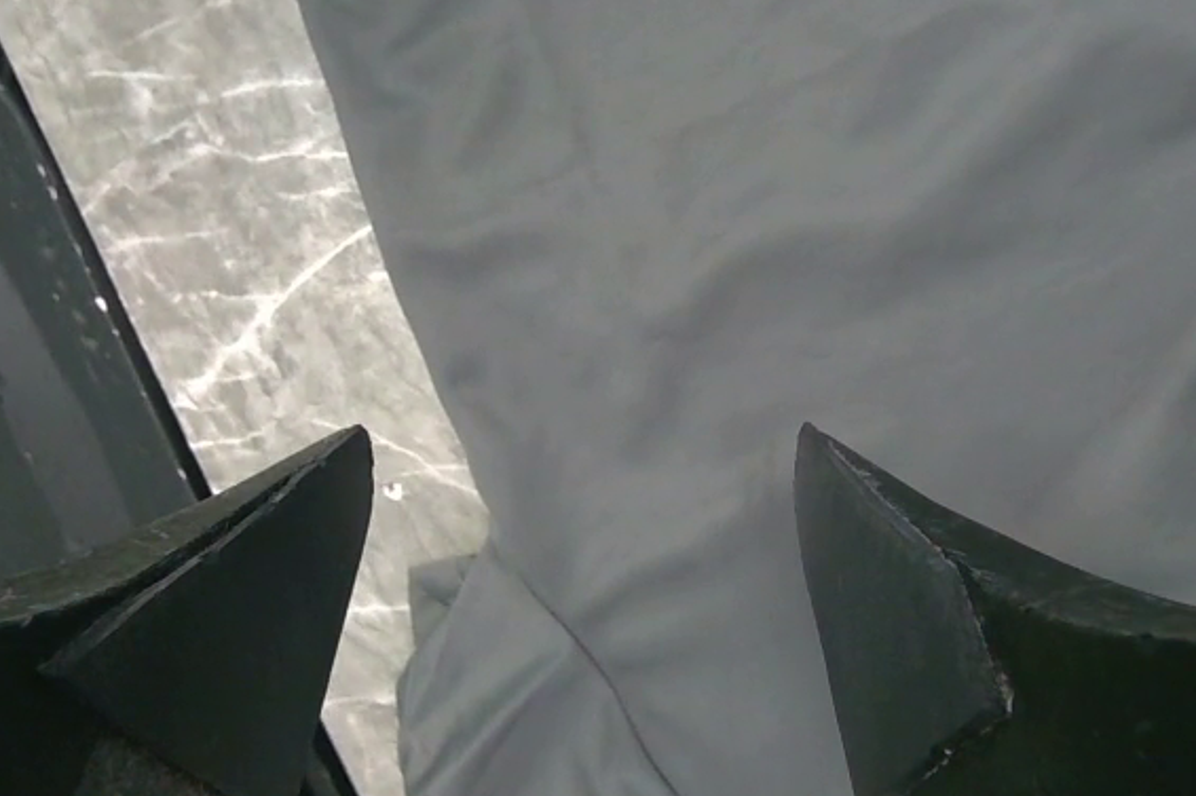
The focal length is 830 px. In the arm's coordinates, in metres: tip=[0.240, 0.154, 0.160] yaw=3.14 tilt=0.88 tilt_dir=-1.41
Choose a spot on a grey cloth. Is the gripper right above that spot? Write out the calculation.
Grey cloth: pixel (861, 140)
Spot straight below the gripper: (681, 395)
Offset right in the image ~ 0.061 m
Offset up in the image ~ 0.087 m
Image right, in the arm's axes = (cos(yaw), sin(yaw)) = (cos(3.14), sin(3.14)) = (-1.000, 0.002)
Image up, in the arm's axes = (-sin(yaw), cos(yaw)) = (-0.002, -1.000)
Move = offset right * image right + offset up * image up = 0.061 * (-1.000, 0.002) + 0.087 * (-0.002, -1.000) = (-0.061, -0.087) m
New position = tip + move = (0.240, 0.154) + (-0.061, -0.087) = (0.179, 0.067) m
Length of the move = sqrt((-0.061)**2 + (-0.087)**2) = 0.106 m
Lined up (within 0.02 m)? 0.106 >= 0.02, so no
